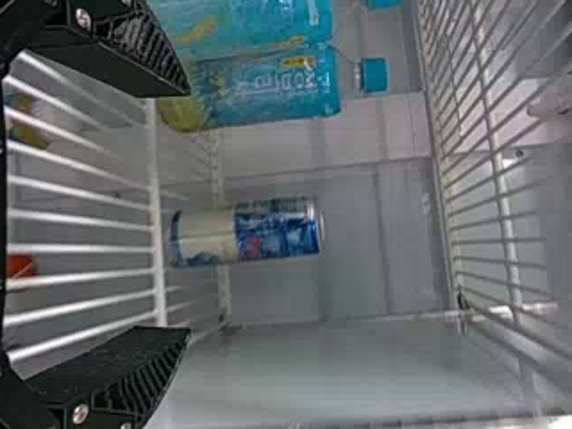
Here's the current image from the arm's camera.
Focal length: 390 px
The true length of the can at (260, 229), not its pixel size, is 12.7 centimeters.
For the can at (260, 229), the width is 4.8 centimeters.
The range from the camera to the can at (260, 229) is 31.8 centimeters.
